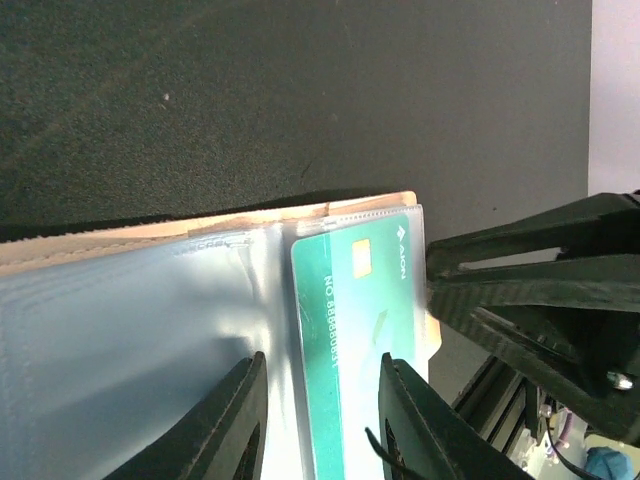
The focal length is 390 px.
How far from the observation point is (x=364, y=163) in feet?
0.450

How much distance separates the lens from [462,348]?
0.709 ft

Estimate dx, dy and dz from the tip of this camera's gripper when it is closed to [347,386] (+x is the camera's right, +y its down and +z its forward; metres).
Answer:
(0.007, 0.010, 0.021)

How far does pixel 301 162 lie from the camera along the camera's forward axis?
114 mm

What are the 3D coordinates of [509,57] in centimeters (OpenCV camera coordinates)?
(12.3, -12.1, 25.4)

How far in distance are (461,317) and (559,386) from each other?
0.040m

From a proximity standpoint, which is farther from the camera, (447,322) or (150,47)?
(447,322)

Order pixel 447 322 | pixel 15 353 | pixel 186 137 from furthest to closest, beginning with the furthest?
pixel 447 322
pixel 186 137
pixel 15 353

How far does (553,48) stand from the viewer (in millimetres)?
350

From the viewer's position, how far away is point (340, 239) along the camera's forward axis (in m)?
0.110

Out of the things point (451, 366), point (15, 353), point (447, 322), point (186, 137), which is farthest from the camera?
point (451, 366)

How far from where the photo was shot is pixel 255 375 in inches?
3.21

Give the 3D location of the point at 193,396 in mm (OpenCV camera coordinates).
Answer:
(-28, 33, 85)

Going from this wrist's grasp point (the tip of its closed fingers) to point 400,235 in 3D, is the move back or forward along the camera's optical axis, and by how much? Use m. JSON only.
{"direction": "forward", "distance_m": 0.038}

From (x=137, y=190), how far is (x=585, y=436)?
784 mm

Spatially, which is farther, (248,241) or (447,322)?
(447,322)

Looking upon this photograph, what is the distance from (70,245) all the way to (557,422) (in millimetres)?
469

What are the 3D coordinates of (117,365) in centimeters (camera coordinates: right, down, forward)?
(-3.8, 2.3, 7.3)

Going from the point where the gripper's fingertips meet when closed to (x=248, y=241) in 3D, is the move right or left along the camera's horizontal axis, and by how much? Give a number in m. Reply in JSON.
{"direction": "left", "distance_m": 0.018}

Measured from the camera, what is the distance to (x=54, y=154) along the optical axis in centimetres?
6.8

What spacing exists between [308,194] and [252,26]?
0.152 feet

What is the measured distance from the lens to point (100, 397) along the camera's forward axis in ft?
0.232

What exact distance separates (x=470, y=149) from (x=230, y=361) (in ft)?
0.570

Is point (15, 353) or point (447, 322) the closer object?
point (15, 353)

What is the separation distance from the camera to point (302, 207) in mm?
112

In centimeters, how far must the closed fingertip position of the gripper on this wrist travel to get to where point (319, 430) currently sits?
2.5

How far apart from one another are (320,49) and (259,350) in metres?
0.088
